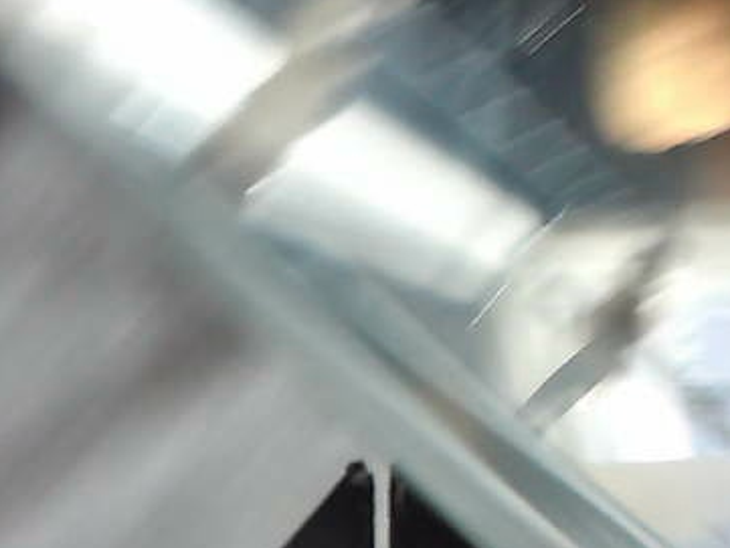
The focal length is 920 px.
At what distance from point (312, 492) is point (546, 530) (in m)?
0.222

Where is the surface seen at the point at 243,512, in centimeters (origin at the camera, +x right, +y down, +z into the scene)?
(-3.8, 7.4, 28.7)

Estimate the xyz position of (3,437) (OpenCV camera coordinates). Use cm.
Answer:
(-8.3, 3.8, 21.3)

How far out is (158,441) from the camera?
0.839ft

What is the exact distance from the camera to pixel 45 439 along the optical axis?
0.730ft

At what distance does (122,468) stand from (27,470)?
30 mm

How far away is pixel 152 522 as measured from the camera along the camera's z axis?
25.3cm

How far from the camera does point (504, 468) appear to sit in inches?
4.60

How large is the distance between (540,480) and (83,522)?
0.152 meters

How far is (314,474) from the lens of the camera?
12.72 inches

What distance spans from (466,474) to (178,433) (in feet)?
0.552

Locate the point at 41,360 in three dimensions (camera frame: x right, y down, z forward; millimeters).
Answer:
(-78, 21, 223)

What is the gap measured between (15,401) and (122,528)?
4.9 centimetres

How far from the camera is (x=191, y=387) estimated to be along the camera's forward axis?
26.9cm

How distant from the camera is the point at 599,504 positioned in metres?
0.122

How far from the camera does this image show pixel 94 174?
23.8 cm

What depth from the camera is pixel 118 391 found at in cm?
24.4
